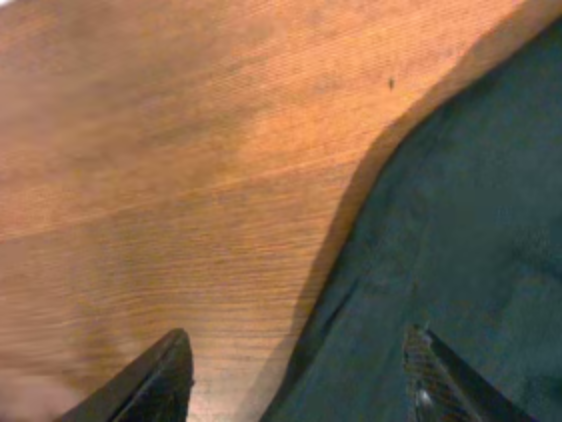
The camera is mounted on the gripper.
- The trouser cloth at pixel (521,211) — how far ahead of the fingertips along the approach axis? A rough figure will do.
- 92 mm.
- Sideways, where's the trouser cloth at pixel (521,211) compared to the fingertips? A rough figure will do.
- 112 mm to the right.
